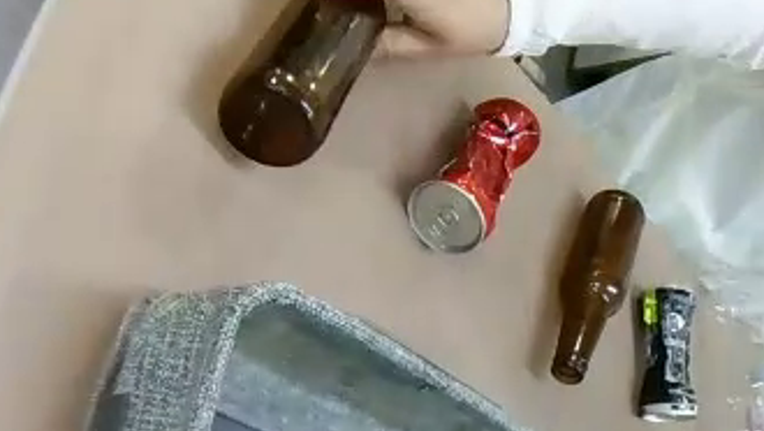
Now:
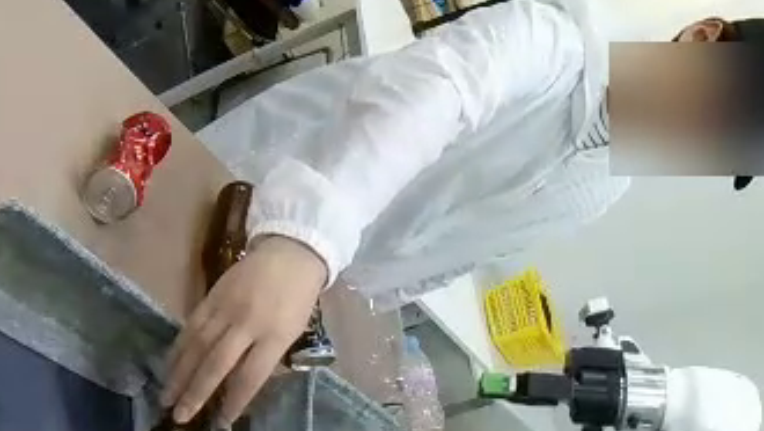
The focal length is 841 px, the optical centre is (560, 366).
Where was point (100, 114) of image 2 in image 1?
[445, 95]
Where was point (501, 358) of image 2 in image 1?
out of view
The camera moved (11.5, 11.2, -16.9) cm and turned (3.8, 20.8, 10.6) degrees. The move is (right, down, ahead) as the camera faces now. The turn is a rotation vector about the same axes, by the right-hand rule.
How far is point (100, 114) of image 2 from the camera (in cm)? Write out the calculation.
Match in image 1: (445, 95)
Lens distortion: too large to triangulate
Depth ≈ 65.3 cm
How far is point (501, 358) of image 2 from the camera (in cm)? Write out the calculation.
Match in image 1: out of view, so can't triangulate
Depth ≈ 247.8 cm
